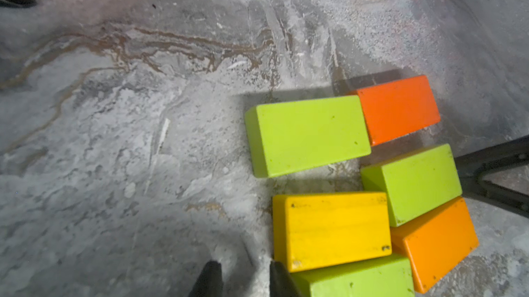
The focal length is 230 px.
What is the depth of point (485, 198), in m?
0.15
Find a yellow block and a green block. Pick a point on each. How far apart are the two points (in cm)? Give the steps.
Yellow block: at (331, 229), depth ≈ 10.0 cm
Green block: at (303, 135), depth ≈ 10.4 cm
Gap in the image plane ≈ 4.0 cm
Depth gap = 10.4 − 10.0 = 0.4 cm
Straight-line distance = √(gap in the image plane² + depth gap²) = √(4.0² + 0.4²) = 4.0 cm
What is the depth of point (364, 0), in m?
0.15
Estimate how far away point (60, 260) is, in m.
0.08
